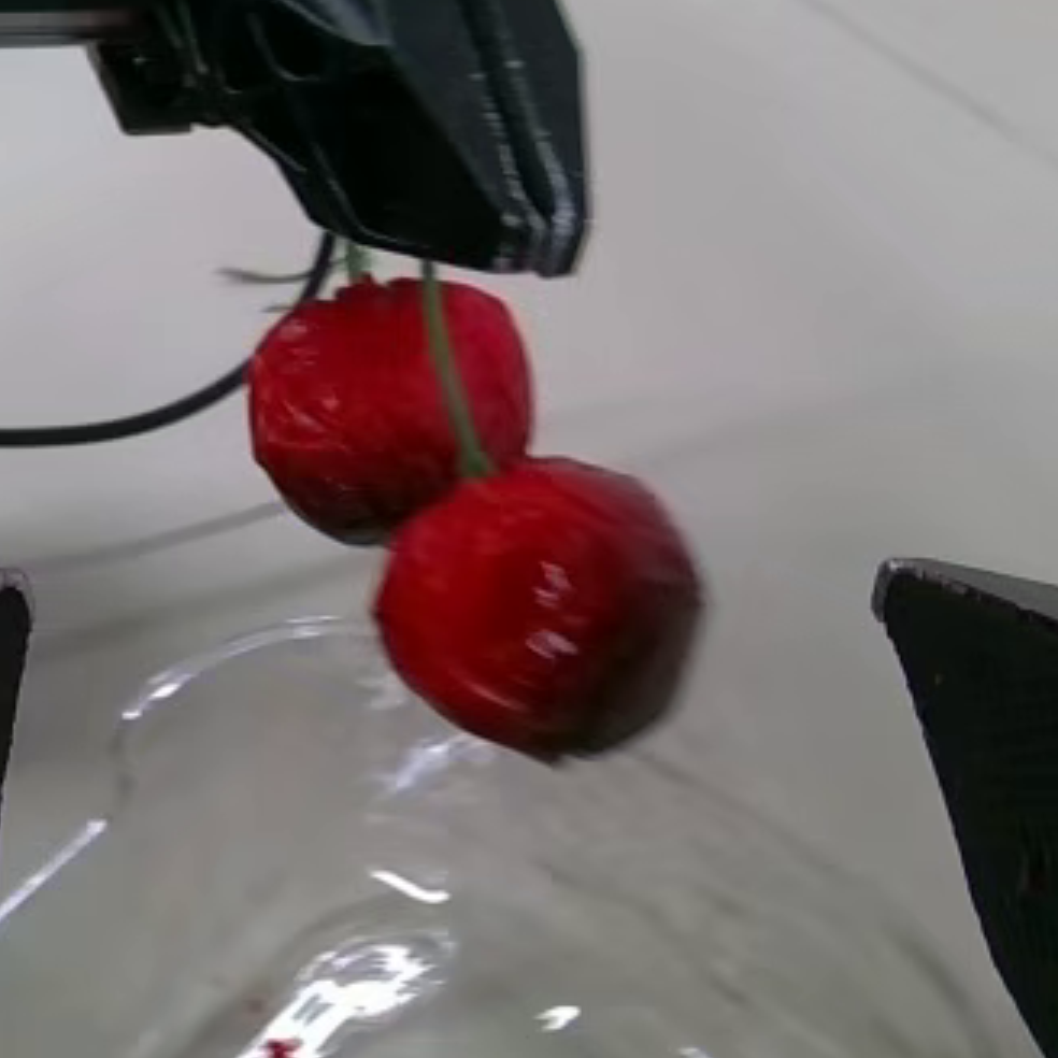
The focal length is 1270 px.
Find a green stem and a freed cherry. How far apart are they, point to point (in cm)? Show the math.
Green stem: at (433, 327), depth ≈ 12.5 cm
Freed cherry: at (543, 598), depth ≈ 10.3 cm
Difference across the image ≈ 2.6 cm
Depth difference = 12.5 - 10.3 = 2.2 cm
Distance = √(difference across the image² + depth difference²) = √(2.6² + 2.2²) = 3.4 cm
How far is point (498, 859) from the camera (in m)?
0.261
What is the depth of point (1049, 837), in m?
0.079
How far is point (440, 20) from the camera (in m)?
0.102
